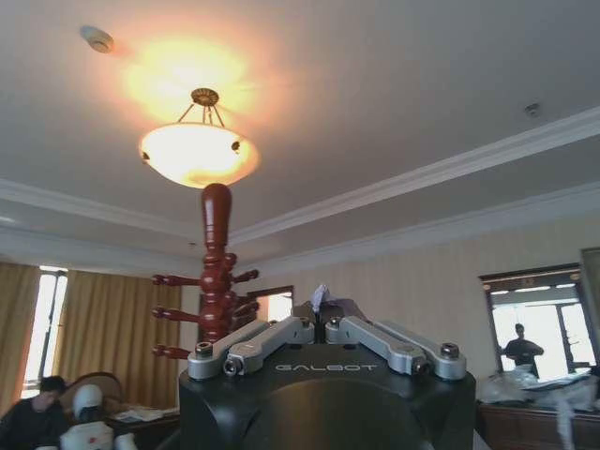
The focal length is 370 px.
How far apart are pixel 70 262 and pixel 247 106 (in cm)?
317.0

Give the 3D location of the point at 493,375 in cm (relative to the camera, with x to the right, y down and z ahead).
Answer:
(158.3, 118.4, 291.4)

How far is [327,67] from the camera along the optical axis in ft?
5.747

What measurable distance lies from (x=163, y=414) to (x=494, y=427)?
2573 mm

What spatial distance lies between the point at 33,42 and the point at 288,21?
1105 millimetres

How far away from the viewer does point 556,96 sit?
2.016 metres

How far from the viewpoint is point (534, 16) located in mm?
1490

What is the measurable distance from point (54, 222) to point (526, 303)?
4296 mm

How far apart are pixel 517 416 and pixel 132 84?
3.251m

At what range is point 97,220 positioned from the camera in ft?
11.244

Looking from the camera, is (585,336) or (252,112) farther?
(585,336)

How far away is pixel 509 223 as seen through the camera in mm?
3321

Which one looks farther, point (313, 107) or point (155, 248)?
point (155, 248)

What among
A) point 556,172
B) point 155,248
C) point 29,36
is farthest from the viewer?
point 155,248

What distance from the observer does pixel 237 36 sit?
156.5 cm

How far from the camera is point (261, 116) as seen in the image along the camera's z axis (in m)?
2.139

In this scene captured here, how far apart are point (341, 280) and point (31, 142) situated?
10.867 ft

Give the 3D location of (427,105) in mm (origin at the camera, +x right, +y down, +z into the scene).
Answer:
(740, -691, 2063)

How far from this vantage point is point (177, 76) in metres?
1.798

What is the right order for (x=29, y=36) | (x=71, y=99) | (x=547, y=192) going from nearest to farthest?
(x=29, y=36), (x=71, y=99), (x=547, y=192)

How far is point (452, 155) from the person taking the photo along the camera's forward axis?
2.662m

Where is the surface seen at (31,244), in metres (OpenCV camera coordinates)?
(-2.719, 0.170, 3.739)

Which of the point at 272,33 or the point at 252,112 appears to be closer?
the point at 272,33
